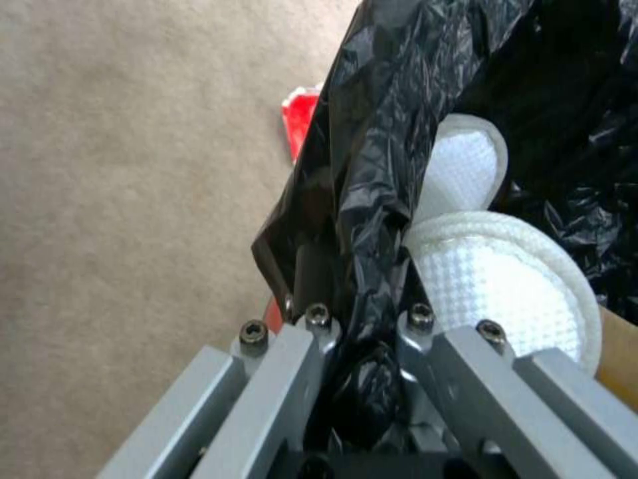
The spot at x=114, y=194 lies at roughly 42.2 cm from the camera.
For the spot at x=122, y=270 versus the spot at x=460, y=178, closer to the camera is the spot at x=460, y=178.
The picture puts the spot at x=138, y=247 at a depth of 41.8 cm.
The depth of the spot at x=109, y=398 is 35.9 cm.
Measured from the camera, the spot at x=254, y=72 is 59.9 cm away.
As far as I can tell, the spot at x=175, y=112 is 49.7 cm from the camera.
